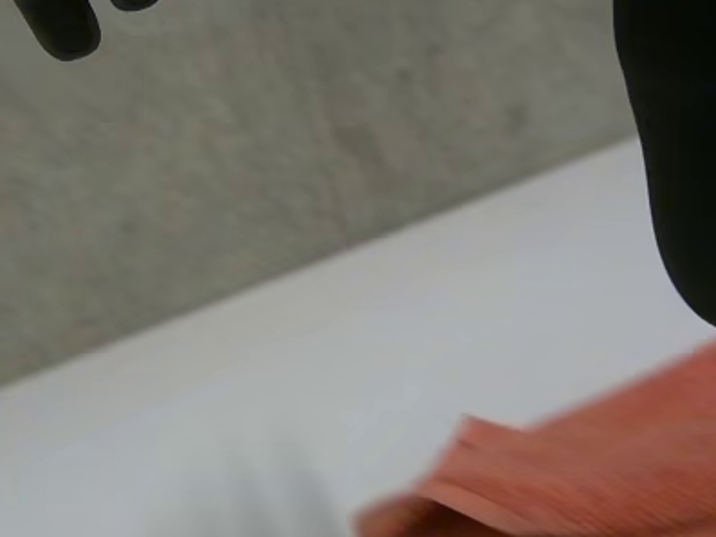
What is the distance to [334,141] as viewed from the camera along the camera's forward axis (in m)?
0.711

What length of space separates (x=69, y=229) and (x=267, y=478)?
14.37 inches

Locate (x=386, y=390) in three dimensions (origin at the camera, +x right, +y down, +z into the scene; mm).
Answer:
(18, 75, 450)

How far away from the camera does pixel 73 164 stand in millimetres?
634

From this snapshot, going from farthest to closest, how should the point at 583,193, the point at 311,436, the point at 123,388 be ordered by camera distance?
the point at 583,193 > the point at 123,388 > the point at 311,436

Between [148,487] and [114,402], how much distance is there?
14.9 centimetres

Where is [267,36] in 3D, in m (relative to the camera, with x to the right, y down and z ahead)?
(-0.086, -0.222, 0.662)

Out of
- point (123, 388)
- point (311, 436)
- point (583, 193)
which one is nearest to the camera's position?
point (311, 436)

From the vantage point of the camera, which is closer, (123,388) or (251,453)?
(251,453)

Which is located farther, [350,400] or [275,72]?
[275,72]

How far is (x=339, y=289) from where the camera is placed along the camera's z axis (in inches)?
25.41

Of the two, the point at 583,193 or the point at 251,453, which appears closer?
the point at 251,453

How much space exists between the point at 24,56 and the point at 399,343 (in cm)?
40.8

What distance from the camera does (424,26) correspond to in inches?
28.02

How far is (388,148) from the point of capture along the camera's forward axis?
0.732m

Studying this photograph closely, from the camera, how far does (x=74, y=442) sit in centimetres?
51.0

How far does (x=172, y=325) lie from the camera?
687 millimetres

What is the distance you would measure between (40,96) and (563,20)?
21.40 inches

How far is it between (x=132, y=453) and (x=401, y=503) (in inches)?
9.74

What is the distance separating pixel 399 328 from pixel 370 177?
24.5cm

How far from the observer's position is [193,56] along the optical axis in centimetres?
64.3

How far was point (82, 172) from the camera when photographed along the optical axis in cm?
63.9

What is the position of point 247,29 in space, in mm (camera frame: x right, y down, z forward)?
(-104, -226, 653)
